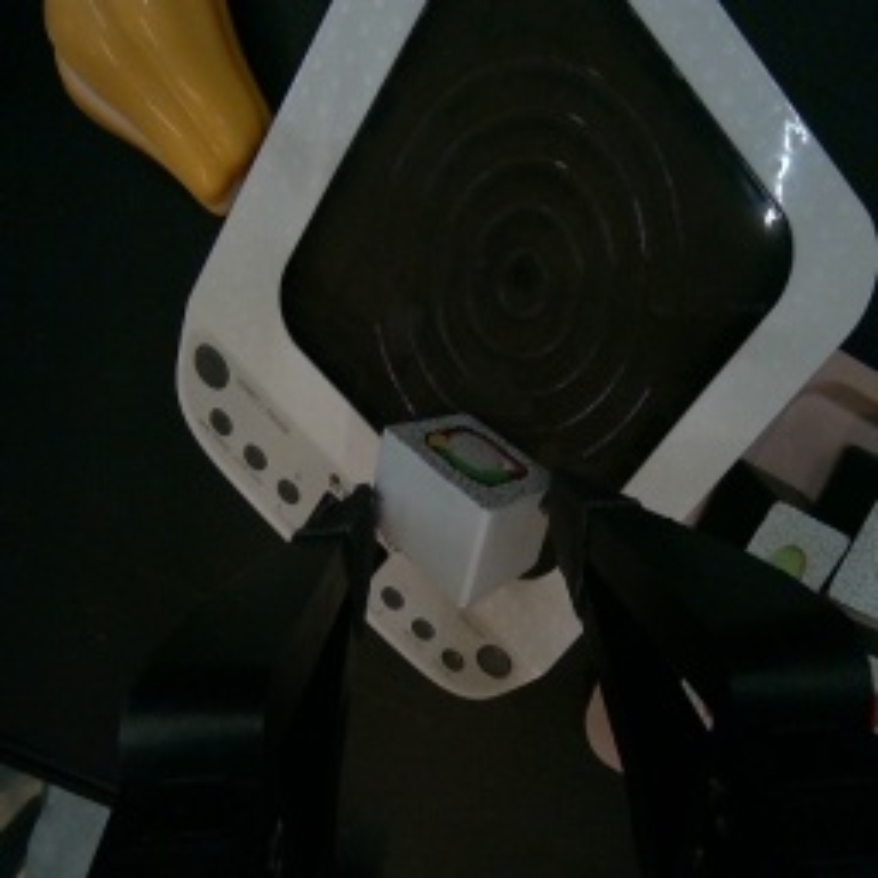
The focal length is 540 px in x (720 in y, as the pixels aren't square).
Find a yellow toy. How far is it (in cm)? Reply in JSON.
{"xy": [152, 87], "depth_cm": 16.5}
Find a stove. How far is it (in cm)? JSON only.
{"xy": [276, 234], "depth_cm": 18.8}
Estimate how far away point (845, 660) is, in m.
0.071
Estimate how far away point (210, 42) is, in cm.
16.7
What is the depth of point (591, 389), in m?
0.190
